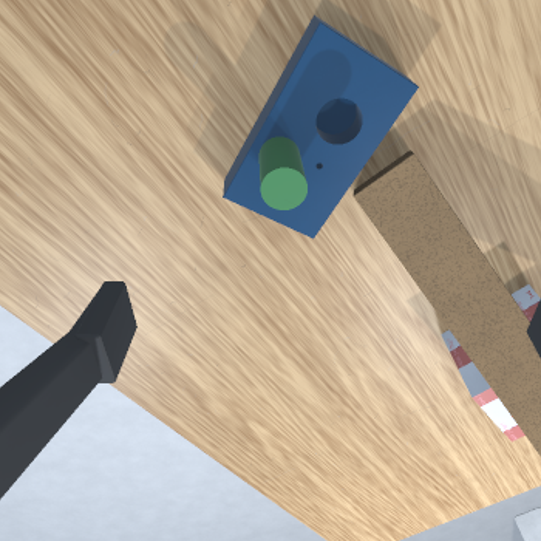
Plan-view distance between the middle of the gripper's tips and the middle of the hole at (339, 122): 29 mm
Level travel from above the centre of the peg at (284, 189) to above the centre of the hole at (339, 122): 39 mm
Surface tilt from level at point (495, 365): 22 deg
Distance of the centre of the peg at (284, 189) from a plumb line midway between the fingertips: 26 mm
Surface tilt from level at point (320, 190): 0 deg
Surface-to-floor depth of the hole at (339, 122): 18 mm
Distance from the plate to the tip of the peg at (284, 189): 43 mm
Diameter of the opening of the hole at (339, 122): 27 mm
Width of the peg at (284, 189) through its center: 24 mm
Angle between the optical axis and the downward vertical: 36 deg
